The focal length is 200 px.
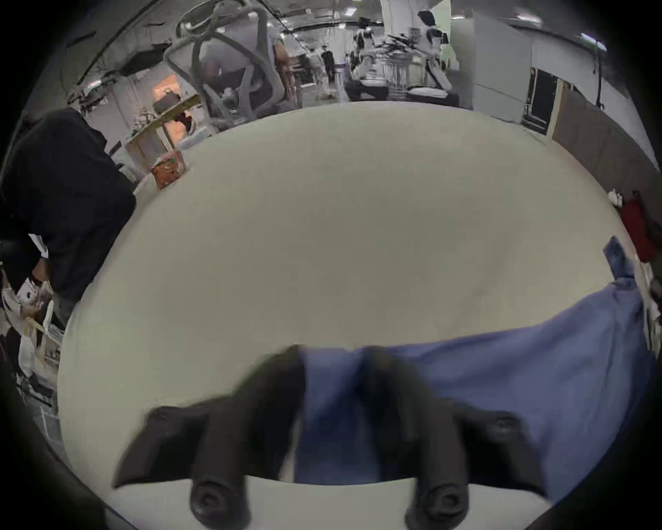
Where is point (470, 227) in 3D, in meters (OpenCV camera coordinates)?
(0.134, -0.036, 0.156)

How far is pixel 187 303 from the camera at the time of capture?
0.153m

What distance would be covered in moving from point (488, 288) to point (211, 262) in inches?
9.92

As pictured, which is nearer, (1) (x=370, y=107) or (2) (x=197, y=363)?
(2) (x=197, y=363)

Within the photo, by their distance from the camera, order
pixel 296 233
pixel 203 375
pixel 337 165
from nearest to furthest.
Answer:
1. pixel 203 375
2. pixel 296 233
3. pixel 337 165

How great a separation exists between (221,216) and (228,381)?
0.623ft

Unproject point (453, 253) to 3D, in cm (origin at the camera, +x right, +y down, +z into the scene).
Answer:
(10.2, -1.0, 14.4)

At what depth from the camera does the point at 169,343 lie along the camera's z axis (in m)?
0.132

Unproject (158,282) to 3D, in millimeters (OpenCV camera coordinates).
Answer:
(-207, 20, 175)

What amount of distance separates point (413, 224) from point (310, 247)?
0.095 meters

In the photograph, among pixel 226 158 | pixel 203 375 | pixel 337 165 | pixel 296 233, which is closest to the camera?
pixel 203 375

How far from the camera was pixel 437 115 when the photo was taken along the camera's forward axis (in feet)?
1.231

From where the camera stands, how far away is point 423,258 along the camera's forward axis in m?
0.146

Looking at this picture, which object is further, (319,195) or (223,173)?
(223,173)

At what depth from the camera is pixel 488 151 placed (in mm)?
245

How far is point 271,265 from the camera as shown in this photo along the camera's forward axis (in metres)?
0.163

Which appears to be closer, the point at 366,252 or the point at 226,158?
the point at 366,252

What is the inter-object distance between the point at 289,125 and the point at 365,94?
272.4 cm

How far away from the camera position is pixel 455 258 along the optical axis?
0.141 m

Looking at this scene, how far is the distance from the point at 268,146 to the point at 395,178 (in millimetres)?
269

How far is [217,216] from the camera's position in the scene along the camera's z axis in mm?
221

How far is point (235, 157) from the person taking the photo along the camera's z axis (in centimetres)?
33.3

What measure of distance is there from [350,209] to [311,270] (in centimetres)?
7.6
